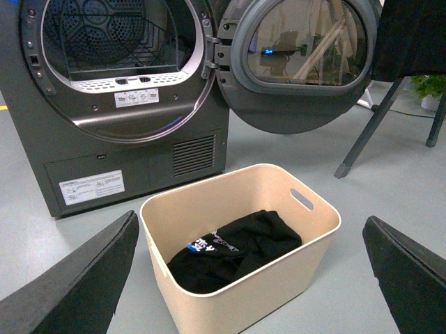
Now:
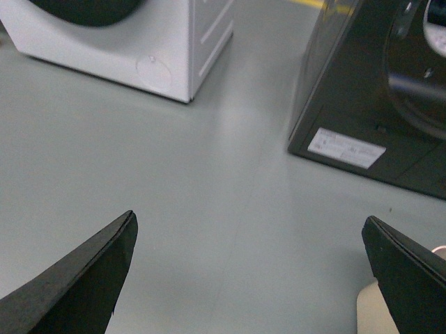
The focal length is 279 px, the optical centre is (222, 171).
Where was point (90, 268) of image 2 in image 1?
on the gripper
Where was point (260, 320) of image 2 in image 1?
out of view
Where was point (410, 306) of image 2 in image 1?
on the gripper
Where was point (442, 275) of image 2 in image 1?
on the gripper
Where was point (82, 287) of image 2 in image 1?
on the gripper
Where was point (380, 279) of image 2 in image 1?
on the gripper
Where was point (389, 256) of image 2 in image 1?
on the gripper
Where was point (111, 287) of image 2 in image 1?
on the gripper
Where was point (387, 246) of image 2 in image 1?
on the gripper
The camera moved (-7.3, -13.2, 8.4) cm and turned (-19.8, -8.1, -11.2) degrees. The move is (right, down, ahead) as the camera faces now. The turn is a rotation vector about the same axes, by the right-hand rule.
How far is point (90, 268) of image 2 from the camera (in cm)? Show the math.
Same point in image 1: it moves with the camera, so can't triangulate
Depth ~ 7.2 cm
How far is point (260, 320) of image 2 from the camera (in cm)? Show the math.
Same point in image 1: out of view, so can't triangulate
Depth ~ 55.7 cm
